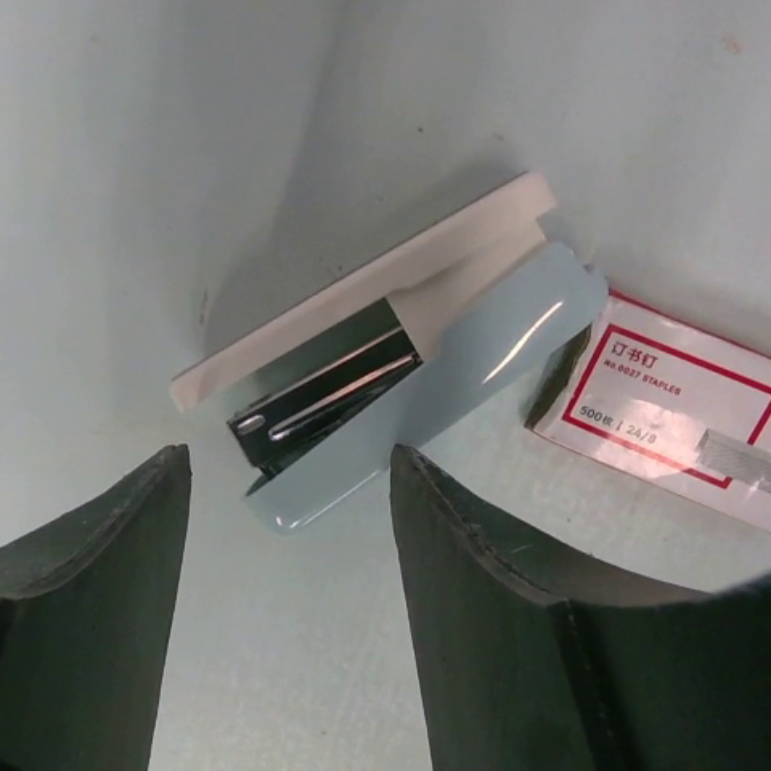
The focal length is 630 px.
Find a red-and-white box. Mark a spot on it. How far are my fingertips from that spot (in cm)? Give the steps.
Where the fingertips would meet: pixel (288, 461), depth ≈ 14.9 cm
Red-and-white box: pixel (662, 400), depth ≈ 15.9 cm
Ahead = object depth - fingertip depth = 15.9 - 14.9 = 1.0 cm
Right of the fingertips ≈ 9.5 cm
Down from the fingertips ≈ -1.4 cm
Total distance = √(ahead² + right² + down²) = √(1.0² + 9.5² + (-1.4)²) = 9.7 cm
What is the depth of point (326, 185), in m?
0.170
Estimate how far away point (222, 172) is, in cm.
17.4
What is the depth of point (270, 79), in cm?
16.7
